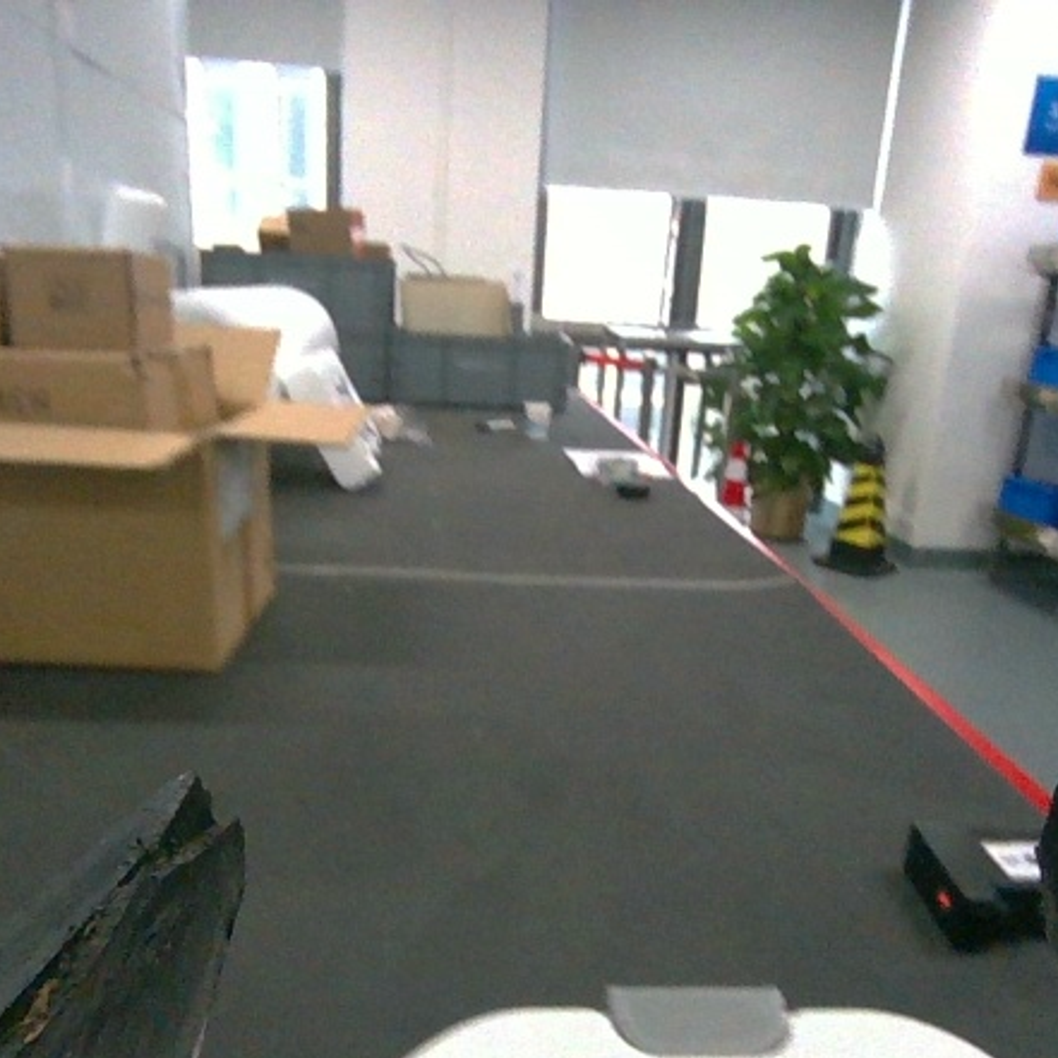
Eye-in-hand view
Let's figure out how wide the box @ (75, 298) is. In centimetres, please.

approx. 9.7 centimetres

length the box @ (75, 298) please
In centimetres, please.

approx. 16.0 centimetres

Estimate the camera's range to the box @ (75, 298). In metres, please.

approx. 0.954 metres

